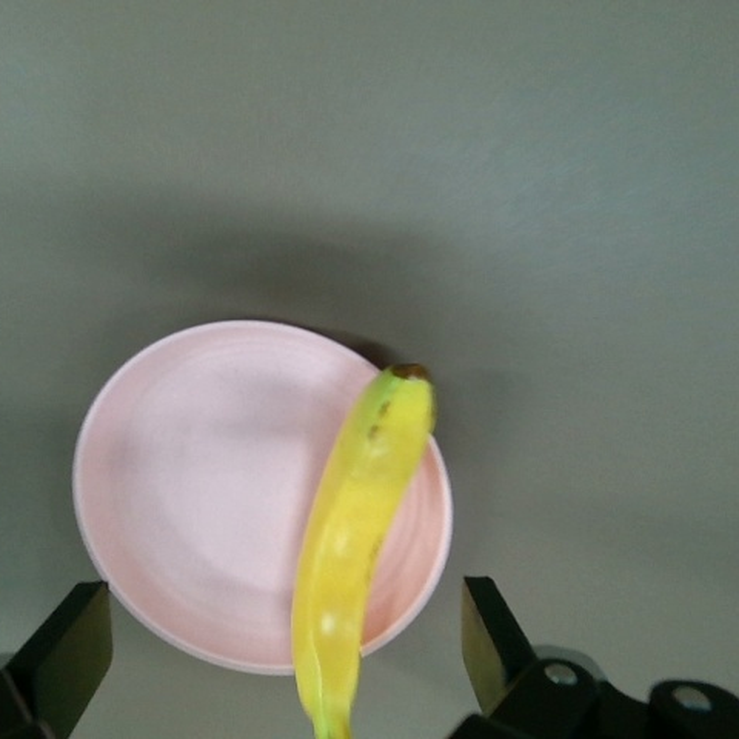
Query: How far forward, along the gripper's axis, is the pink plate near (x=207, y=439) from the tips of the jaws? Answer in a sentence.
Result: It's 15.4 centimetres.
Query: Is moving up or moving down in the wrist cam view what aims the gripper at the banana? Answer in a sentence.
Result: Move up in the image.
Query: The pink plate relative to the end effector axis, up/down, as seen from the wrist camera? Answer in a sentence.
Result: That's 0.6 centimetres up, gripper frame.
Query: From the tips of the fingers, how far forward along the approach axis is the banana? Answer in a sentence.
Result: The banana is 7.2 centimetres ahead.
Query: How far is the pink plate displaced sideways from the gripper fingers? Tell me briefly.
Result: 5.0 centimetres left or so.
